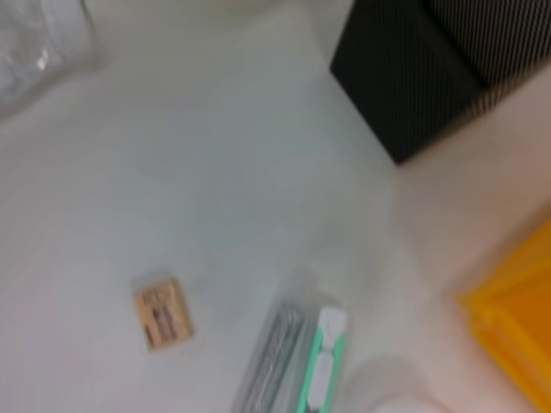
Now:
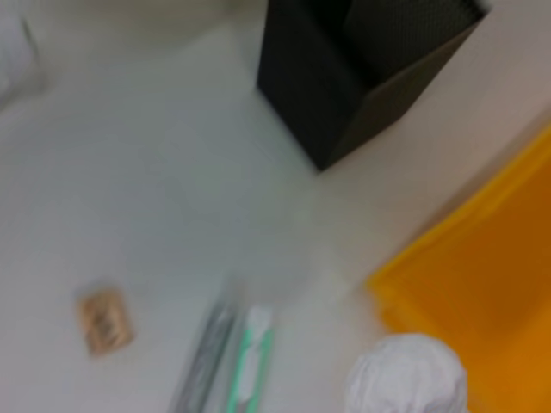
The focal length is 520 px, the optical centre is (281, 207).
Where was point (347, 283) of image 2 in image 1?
[431, 283]
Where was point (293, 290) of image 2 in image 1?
[369, 289]
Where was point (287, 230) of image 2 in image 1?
[364, 220]
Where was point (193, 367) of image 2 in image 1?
[258, 370]
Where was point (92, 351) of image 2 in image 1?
[151, 346]
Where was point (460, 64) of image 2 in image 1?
out of view
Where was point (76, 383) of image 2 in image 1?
[133, 380]
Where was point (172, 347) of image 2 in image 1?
[235, 345]
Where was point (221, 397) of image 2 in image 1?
[288, 404]
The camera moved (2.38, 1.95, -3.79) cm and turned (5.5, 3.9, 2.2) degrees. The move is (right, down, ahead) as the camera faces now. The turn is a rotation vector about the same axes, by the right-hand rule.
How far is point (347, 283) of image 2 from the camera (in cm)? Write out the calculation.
Match in image 1: (431, 283)
Lens distortion: small
With the camera's turn undone = (431, 283) rotated by (-5.5, -3.9, -2.2) degrees = (399, 328)
Shift in x = 399 - 347 = 52 px
Pixels from centre = 399 - 281 = 118 px
Depth = (focal length * move right - pixels from centre * move ahead) / shift = (520 * 2.38 - 118 * (-3.79)) / 52 = (1237.6 - (-447.22)) / 52 = 1684.82 / 52 = 32.4 cm
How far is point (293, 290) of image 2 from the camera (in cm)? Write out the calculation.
Match in image 1: (369, 289)
Lens distortion: small
With the camera's turn undone = (369, 289) rotated by (-5.5, -3.9, -2.2) degrees = (338, 337)
Shift in y = 337 - 290 = 47 px
Pixels from centre = 337 - 207 = 130 px
Depth = (focal length * move down - pixels from centre * move ahead) / shift = (520 * 1.95 - 130 * (-3.79)) / 47 = (1014 - (-492.7)) / 47 = 1506.7 / 47 = 32.1 cm
